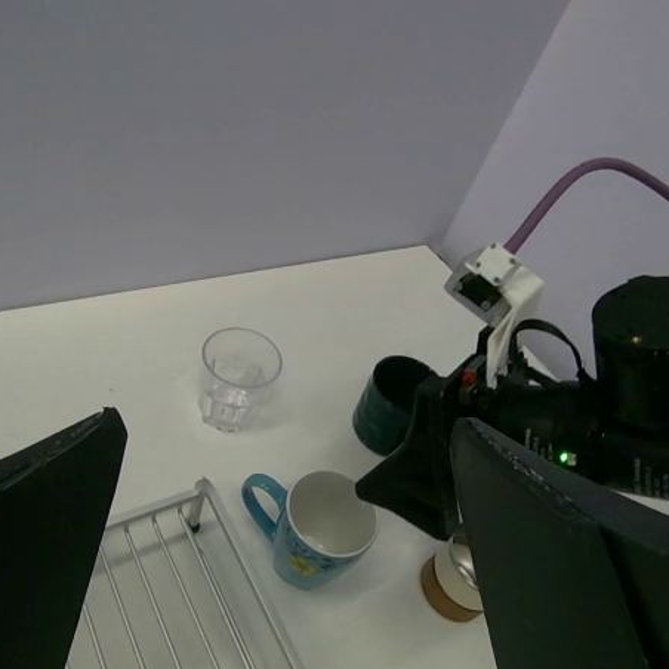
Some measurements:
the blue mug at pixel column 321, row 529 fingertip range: 0.393 metres
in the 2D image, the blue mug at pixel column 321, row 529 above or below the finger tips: below
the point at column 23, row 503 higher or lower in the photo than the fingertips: lower
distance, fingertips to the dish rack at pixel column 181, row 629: 0.411 metres
